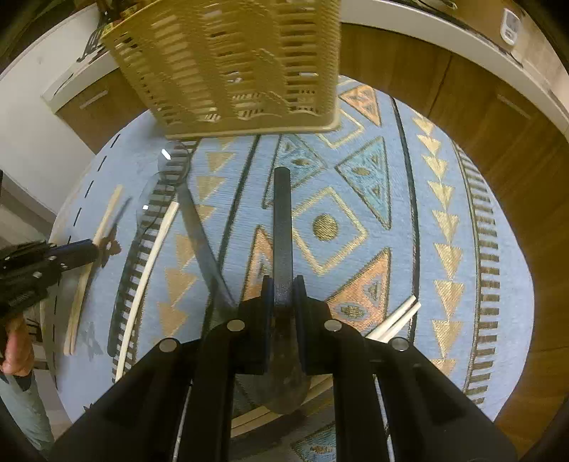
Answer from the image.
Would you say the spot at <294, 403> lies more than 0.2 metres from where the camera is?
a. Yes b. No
b. No
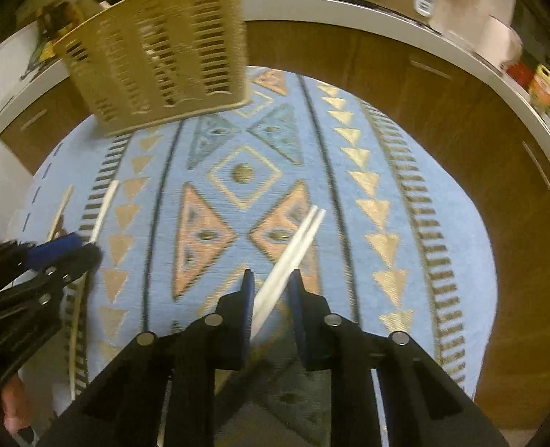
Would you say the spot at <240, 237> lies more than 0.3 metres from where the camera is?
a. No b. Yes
a. No
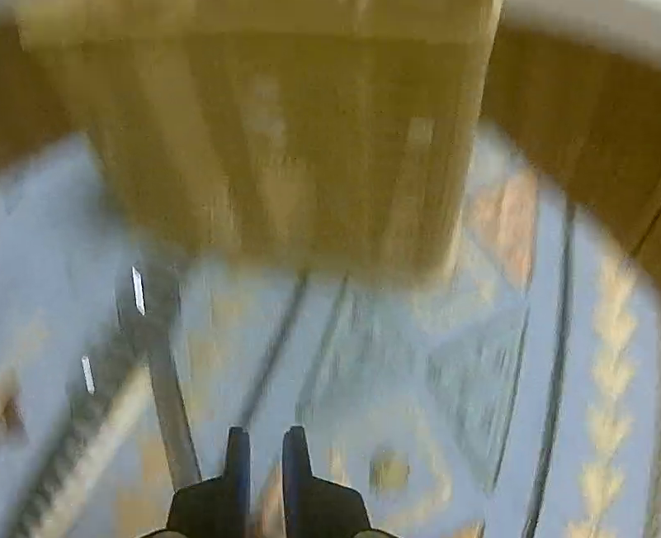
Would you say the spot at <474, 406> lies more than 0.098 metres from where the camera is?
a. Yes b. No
a. Yes
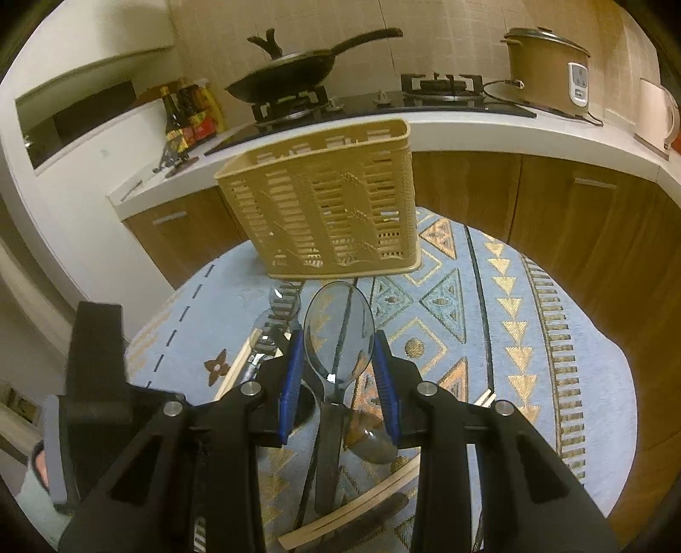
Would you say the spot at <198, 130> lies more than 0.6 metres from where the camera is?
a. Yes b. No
a. Yes
